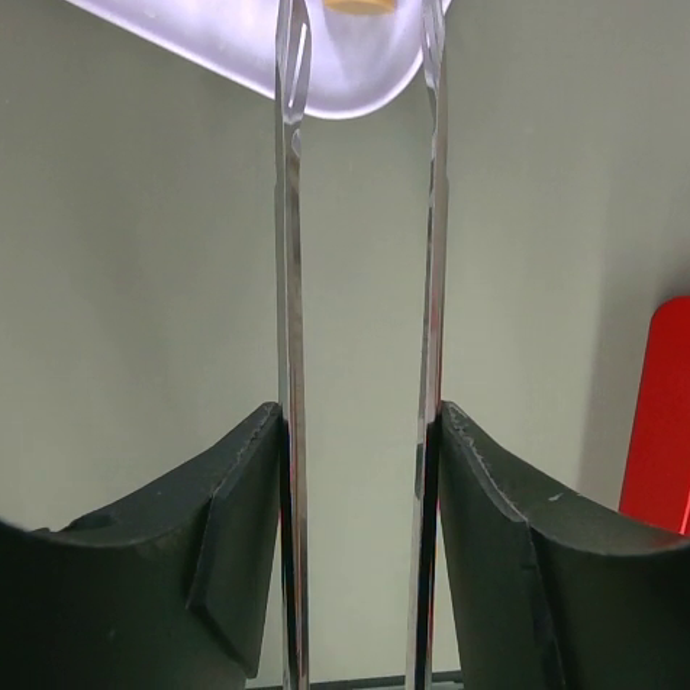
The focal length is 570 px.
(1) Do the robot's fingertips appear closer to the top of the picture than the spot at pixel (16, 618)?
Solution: Yes.
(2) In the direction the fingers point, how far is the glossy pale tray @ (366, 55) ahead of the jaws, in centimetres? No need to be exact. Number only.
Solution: 14
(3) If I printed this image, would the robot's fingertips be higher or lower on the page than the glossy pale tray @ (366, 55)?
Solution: Lower.
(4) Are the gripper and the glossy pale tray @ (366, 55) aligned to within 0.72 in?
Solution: No.
